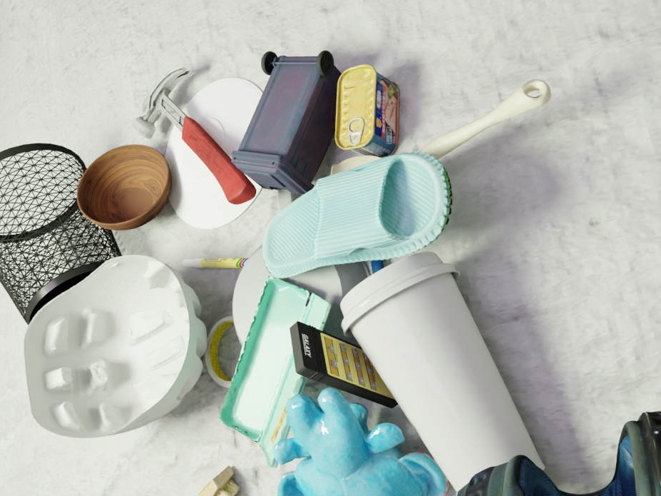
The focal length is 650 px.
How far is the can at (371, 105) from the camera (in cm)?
77.2
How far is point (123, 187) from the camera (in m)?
0.974
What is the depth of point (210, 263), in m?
0.919
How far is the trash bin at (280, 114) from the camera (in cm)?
80.7
